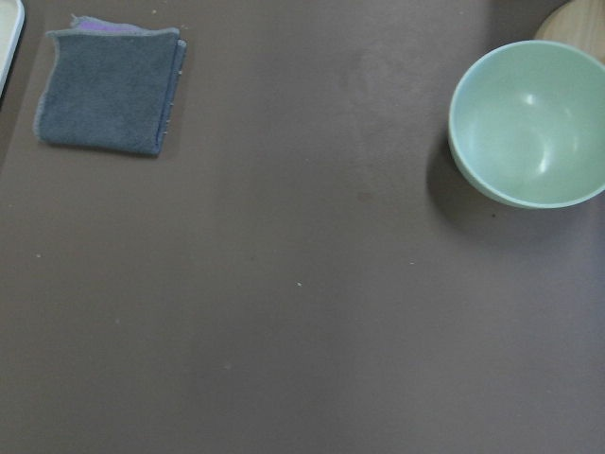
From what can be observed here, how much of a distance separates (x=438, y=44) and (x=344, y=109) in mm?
107

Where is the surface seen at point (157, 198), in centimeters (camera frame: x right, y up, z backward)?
(-13.4, 2.5, -40.2)

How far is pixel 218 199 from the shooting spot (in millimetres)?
397

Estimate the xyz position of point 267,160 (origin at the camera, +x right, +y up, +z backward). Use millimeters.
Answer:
(-34, 60, -400)

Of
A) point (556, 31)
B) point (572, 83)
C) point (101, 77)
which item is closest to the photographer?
point (572, 83)

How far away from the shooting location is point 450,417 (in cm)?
34.8

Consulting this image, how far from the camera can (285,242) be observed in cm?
38.5

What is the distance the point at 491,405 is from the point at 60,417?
35.7cm

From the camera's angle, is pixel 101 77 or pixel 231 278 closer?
pixel 231 278

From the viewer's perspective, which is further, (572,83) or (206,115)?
(206,115)

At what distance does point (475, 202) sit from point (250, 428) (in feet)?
0.880

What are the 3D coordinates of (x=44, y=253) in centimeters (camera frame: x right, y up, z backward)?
(-23.7, -2.5, -40.0)

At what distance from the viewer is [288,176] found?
0.395 meters

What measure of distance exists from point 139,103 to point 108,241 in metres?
0.132

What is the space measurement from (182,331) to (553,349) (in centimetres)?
30.6

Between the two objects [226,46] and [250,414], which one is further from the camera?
[226,46]

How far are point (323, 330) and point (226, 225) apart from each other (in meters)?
0.126

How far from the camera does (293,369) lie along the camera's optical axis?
36.3 centimetres

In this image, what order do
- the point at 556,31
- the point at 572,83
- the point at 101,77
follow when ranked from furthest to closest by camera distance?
1. the point at 101,77
2. the point at 556,31
3. the point at 572,83

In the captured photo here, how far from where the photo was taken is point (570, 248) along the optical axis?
364 mm

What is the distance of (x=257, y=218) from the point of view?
1.281ft

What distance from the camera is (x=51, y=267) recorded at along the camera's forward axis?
397 mm

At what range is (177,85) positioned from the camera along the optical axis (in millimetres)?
421
